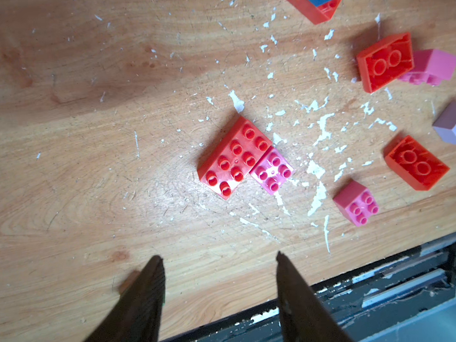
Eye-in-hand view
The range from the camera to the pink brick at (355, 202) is 9 in.
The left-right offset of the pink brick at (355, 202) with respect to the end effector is 6 in right.
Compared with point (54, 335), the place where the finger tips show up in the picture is higher.
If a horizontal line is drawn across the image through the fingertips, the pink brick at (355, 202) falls above it.
